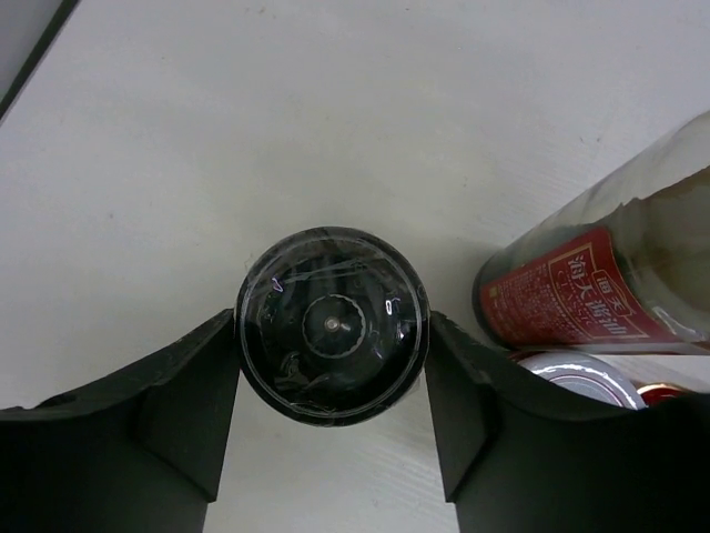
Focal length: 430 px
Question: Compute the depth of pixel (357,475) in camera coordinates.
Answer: Roughly 25.1 cm.

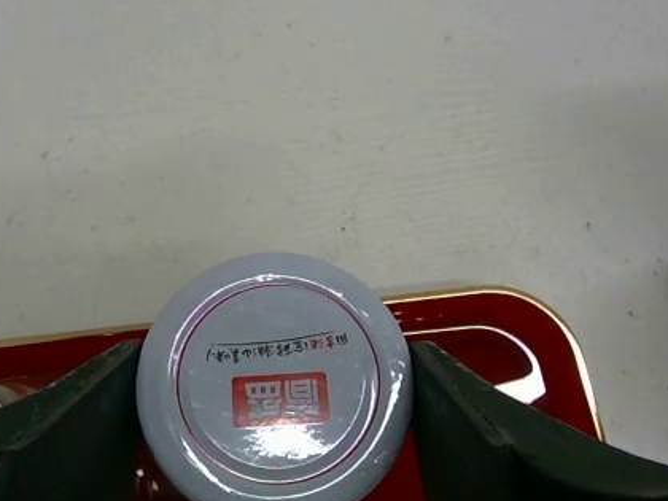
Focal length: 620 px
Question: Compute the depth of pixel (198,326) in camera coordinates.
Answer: Roughly 13.4 cm.

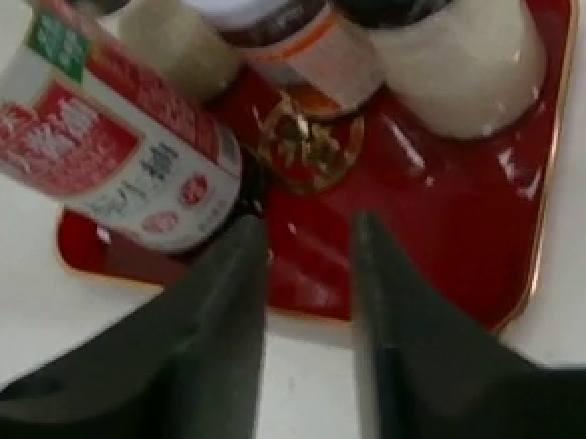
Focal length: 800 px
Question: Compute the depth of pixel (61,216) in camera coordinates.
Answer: Roughly 40.3 cm.

